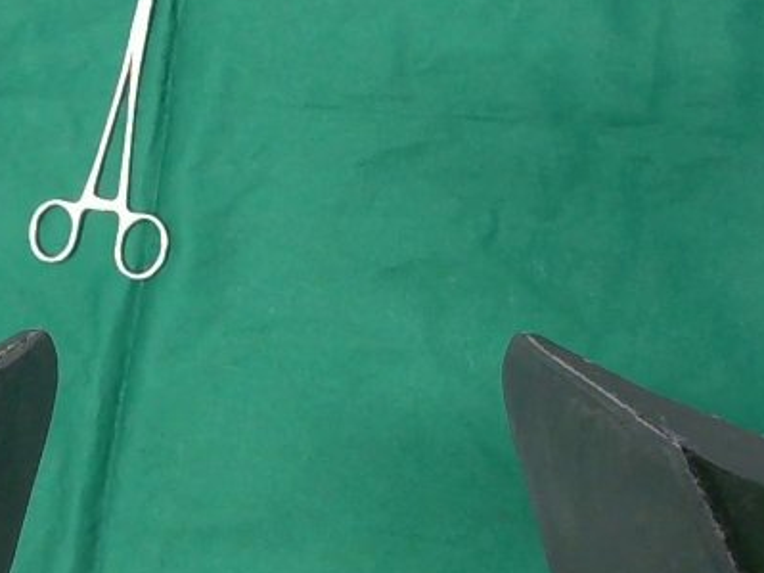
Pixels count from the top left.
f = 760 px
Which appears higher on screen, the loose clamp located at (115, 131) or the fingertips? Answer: In the photo, the loose clamp located at (115, 131) appears higher than the fingertips.
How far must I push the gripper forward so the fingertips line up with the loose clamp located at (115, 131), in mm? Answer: About 198 millimetres, forward only.
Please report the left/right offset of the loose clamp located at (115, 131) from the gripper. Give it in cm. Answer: From here, 7.7 centimetres left.
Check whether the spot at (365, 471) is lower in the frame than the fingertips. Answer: Yes.
